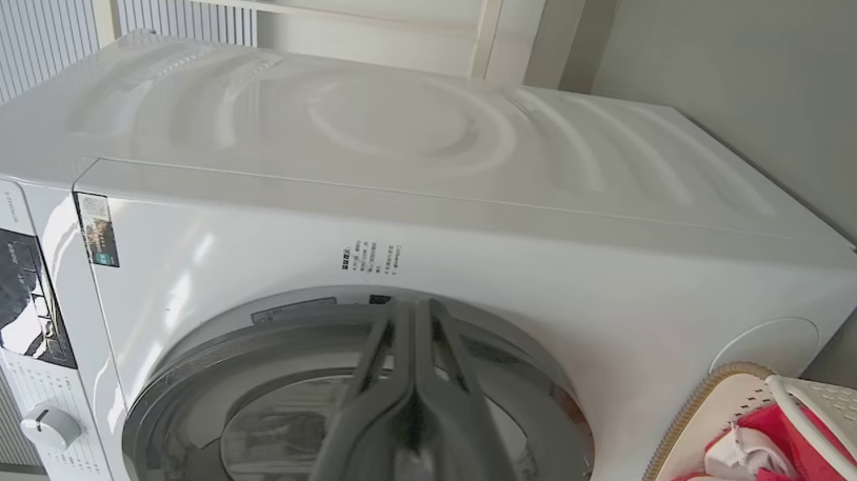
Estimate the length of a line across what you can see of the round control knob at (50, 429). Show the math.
Real span ≈ 5.4 cm
Edge pixels: (31, 410), (68, 446)
Apparent span = sqrt((68 - 31)^2 + (446 - 410)^2) = 52 px
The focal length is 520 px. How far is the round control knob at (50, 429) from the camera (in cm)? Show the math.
Depth = focal length * real span / apparent span = 520 * 5.4 / 52 = 54.0 cm
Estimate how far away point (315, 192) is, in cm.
44.4
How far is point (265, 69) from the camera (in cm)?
69.5
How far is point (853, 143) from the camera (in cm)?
50.8
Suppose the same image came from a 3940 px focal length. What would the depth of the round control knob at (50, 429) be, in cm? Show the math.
Depth = focal length * real span / apparent span = 3940 * 5.4 / 52 = 409.2 cm
